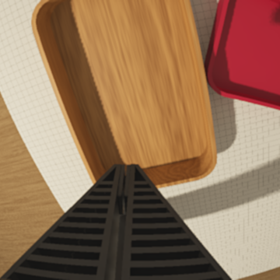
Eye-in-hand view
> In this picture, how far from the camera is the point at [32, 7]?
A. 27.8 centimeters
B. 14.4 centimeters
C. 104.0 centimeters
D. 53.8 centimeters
A.
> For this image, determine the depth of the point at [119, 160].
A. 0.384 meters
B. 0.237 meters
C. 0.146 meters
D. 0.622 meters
A.
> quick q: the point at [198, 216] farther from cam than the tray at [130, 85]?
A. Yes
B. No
A.
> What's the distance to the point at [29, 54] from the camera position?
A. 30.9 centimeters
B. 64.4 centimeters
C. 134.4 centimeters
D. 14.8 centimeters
A.
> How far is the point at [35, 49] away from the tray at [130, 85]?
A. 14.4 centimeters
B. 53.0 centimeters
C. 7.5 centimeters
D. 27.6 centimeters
A.
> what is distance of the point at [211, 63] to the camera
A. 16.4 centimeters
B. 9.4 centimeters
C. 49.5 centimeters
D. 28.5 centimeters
D.
